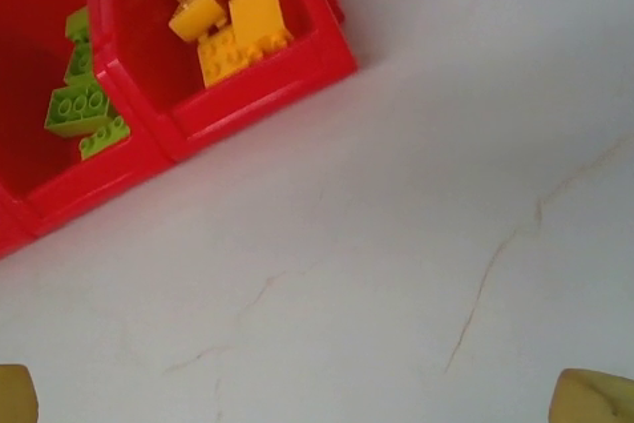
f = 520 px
The TCP must translate sideways to align with the red tray at pixel [262, 93], by 1.6 cm left.
